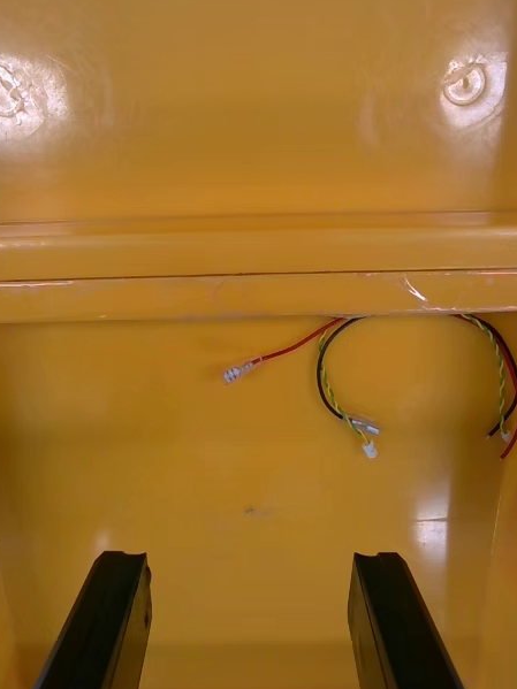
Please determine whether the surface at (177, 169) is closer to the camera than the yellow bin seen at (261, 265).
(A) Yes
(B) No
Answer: B
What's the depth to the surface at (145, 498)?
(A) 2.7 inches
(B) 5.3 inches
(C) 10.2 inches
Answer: C
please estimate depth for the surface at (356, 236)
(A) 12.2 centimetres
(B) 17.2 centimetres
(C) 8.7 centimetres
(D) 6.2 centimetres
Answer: B
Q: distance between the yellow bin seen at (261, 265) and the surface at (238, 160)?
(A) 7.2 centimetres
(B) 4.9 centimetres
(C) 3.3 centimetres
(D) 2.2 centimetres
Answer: A
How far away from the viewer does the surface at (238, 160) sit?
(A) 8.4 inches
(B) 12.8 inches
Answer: A
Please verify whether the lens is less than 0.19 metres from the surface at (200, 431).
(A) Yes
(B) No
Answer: B
